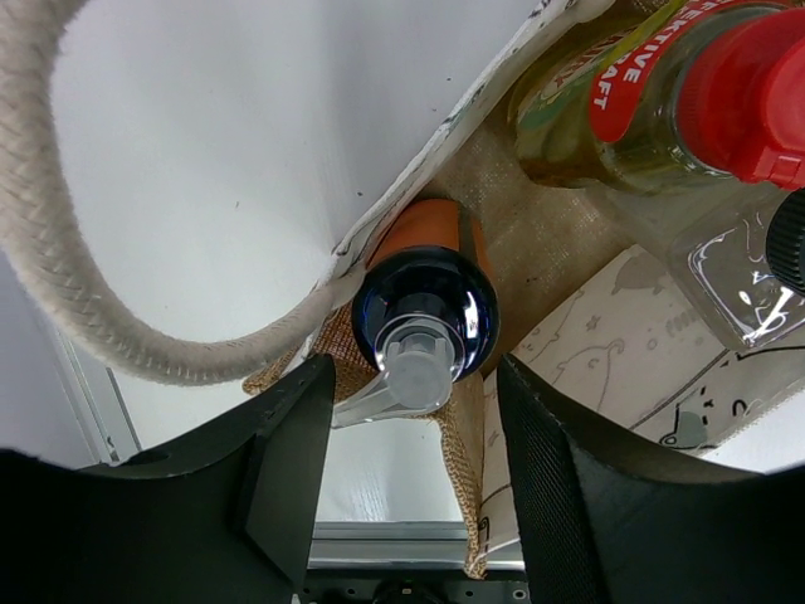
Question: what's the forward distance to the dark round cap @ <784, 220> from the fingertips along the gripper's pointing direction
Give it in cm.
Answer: 1.4 cm

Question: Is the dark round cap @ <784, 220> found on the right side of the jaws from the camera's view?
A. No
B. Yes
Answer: B

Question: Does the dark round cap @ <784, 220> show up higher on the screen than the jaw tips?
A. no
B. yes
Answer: B

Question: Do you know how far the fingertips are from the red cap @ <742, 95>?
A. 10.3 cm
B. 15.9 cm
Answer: A

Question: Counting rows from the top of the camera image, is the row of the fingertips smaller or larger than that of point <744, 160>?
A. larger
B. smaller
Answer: A

